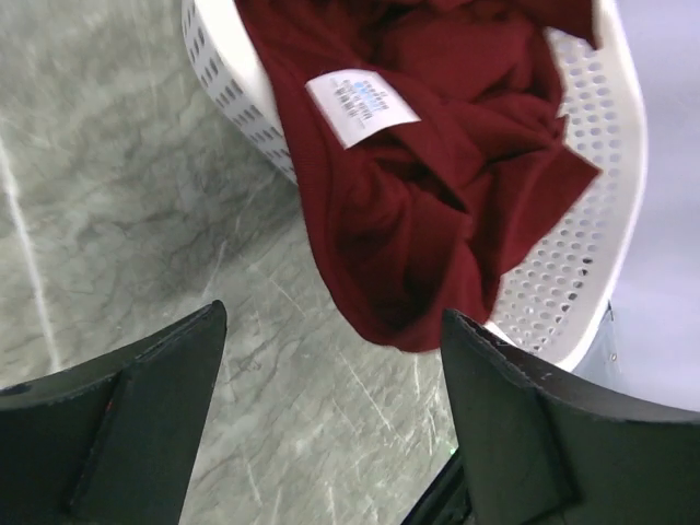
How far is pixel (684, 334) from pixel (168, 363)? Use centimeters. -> 58.4
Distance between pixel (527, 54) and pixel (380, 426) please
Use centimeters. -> 26.5
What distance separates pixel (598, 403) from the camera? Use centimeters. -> 7.1
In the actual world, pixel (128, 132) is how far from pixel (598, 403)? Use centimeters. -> 20.5
